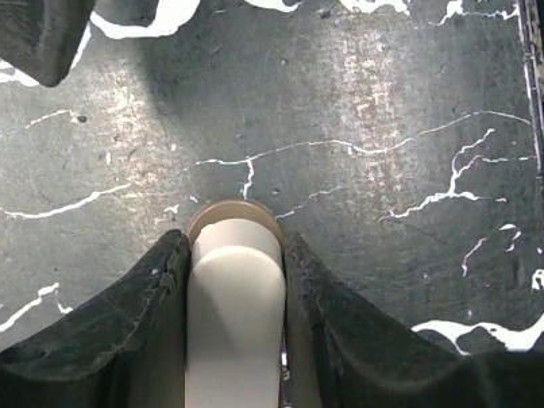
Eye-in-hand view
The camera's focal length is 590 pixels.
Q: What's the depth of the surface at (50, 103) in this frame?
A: 179 millimetres
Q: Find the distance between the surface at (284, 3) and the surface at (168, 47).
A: 39 millimetres
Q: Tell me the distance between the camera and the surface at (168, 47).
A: 179 millimetres
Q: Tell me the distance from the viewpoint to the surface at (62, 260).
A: 182 millimetres
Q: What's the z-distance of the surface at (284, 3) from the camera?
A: 180 millimetres
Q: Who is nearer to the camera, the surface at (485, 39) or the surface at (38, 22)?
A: the surface at (38, 22)
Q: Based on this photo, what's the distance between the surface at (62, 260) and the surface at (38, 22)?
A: 113 millimetres
